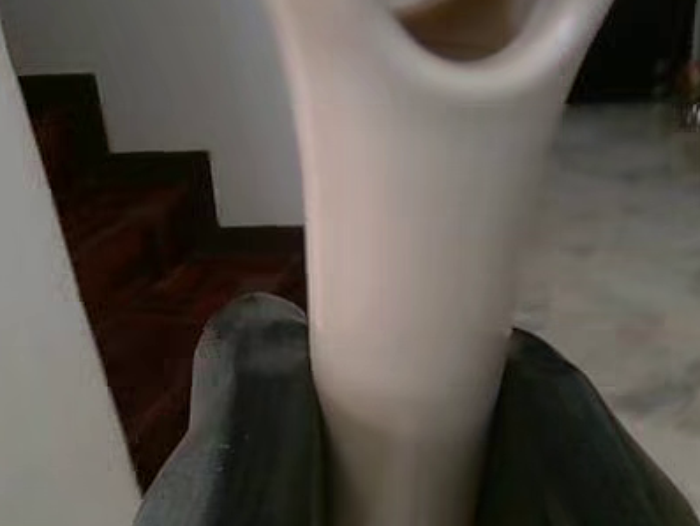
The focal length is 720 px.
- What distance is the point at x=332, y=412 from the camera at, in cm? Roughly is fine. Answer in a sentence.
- From the lens, the point at x=332, y=412 is about 7 centimeters away.
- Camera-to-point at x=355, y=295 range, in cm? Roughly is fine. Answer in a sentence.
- Relative to the camera, the point at x=355, y=295 sits at a depth of 6 centimeters.
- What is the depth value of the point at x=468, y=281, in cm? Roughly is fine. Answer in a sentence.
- Relative to the camera, the point at x=468, y=281 sits at a depth of 6 centimeters.
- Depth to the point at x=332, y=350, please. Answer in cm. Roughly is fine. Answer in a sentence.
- From the viewpoint of this photo, the point at x=332, y=350 is 7 centimeters away.
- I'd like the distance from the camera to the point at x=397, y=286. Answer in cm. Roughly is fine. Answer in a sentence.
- The distance between the camera and the point at x=397, y=286 comes out to 6 centimeters.
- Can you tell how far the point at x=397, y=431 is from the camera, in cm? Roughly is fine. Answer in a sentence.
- The point at x=397, y=431 appears at a camera distance of 7 centimeters.
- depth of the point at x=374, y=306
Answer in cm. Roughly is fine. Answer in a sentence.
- The distance between the lens and the point at x=374, y=306 is 6 centimeters.
